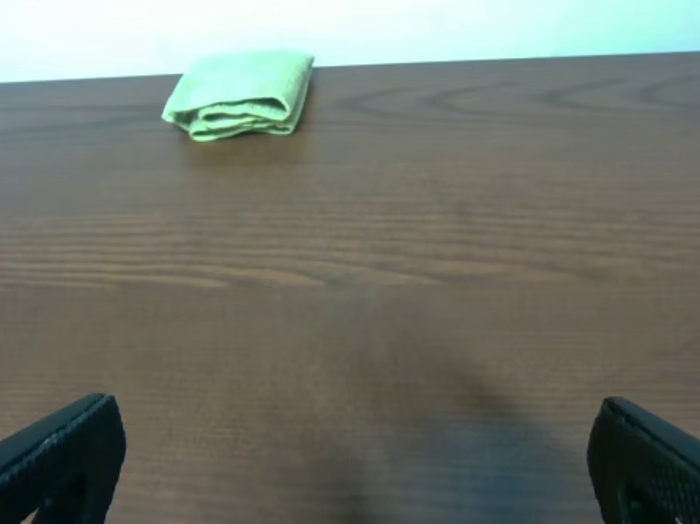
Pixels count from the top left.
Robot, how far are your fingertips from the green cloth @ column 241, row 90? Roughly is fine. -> I'd put it at 42 cm.
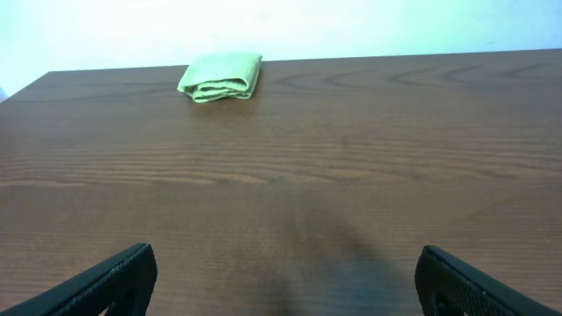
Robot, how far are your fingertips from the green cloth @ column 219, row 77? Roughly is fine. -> I'd put it at 40 cm.
